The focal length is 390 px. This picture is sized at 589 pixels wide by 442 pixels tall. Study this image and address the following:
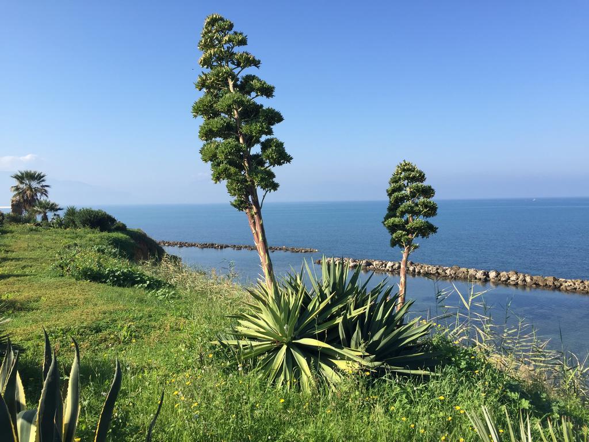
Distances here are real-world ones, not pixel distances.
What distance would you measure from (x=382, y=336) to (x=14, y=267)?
44.9 ft

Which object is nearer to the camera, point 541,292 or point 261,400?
point 261,400

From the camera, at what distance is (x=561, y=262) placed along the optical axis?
4081 centimetres

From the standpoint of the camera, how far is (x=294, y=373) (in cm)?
495

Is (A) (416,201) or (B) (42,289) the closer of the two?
(B) (42,289)

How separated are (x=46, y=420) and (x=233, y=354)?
12.3 feet

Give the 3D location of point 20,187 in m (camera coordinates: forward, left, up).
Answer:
(34.53, 24.07, 2.90)

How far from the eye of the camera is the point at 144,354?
6223 mm

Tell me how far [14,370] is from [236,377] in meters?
2.91

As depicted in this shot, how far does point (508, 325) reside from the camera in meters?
16.1

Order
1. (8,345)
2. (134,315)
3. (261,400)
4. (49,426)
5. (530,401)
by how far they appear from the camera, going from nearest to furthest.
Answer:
(49,426) → (8,345) → (261,400) → (530,401) → (134,315)

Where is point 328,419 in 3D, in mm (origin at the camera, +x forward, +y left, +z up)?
(3773, -323, -1907)

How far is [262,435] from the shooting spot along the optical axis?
357 centimetres

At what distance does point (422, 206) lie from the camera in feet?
60.4

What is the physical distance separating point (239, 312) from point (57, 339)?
10.6ft

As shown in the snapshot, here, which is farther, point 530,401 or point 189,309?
point 189,309

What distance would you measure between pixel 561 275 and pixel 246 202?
33.5 meters

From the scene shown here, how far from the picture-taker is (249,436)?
138 inches

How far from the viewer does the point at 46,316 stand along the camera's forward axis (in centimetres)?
848

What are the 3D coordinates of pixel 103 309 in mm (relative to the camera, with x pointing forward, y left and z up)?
(9156, 4453, -2069)

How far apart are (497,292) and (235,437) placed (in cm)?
2780

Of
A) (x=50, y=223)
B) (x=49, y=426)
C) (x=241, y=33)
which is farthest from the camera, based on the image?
(x=50, y=223)

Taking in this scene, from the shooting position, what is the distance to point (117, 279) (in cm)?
1270
